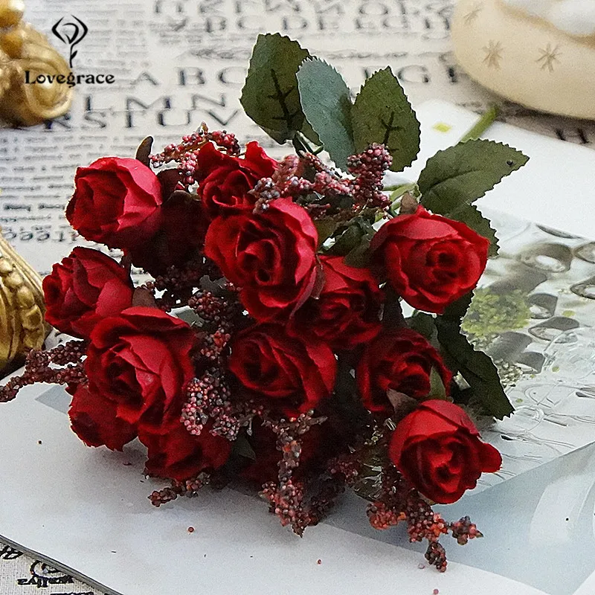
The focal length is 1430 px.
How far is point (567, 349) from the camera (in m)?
0.547
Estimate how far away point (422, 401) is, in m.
0.452
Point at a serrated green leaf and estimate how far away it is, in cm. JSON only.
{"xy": [468, 181], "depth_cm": 47.2}
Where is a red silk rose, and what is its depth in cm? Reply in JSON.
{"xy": [267, 256], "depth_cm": 42.3}
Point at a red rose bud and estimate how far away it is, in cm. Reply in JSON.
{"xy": [430, 258], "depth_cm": 43.3}
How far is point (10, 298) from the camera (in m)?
0.550
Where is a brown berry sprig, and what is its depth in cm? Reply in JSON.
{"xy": [288, 462], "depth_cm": 45.0}
